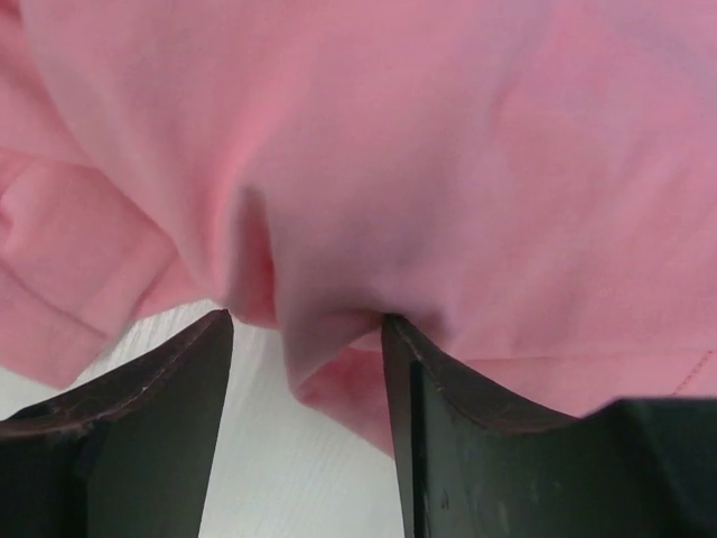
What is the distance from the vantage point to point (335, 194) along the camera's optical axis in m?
0.131

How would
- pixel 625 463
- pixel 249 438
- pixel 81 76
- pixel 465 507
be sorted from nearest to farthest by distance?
pixel 625 463
pixel 465 507
pixel 81 76
pixel 249 438

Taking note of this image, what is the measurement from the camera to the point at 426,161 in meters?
0.137

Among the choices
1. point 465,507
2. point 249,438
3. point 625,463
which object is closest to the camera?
point 625,463

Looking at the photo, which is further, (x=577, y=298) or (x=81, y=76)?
(x=577, y=298)

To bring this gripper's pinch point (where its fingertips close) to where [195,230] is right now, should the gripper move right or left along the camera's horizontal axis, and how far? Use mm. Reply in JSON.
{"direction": "left", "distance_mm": 31}

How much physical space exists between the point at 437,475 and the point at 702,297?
0.127 metres

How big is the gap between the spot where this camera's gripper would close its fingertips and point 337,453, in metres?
0.072

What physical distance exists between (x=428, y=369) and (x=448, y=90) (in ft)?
0.262

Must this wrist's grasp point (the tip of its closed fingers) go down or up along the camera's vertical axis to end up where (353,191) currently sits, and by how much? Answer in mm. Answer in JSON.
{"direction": "up", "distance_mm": 38}

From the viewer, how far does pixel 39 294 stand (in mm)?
154

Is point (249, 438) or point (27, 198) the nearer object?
point (27, 198)

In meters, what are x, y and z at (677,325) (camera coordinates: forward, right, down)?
(0.163, 0.103, 0.018)

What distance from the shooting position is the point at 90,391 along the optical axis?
3.19 inches

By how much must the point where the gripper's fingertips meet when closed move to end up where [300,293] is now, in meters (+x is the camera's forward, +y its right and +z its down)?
(-0.011, 0.000, -0.010)

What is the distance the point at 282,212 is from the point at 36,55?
82 millimetres

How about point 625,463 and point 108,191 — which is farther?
point 108,191

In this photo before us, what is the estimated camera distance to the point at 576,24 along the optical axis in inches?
5.81

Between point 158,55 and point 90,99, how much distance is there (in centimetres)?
2.3

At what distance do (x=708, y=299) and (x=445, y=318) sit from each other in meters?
0.088

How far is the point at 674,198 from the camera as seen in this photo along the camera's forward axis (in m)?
0.156

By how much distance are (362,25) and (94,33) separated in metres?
0.072

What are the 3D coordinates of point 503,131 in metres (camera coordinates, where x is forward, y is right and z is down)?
(0.145, 0.043, -0.040)

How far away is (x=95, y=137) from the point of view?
13.1 centimetres

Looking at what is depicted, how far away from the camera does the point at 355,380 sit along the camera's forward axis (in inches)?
6.72

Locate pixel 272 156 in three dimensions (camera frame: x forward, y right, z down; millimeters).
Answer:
(127, -23, -30)

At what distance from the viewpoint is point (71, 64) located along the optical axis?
123 millimetres
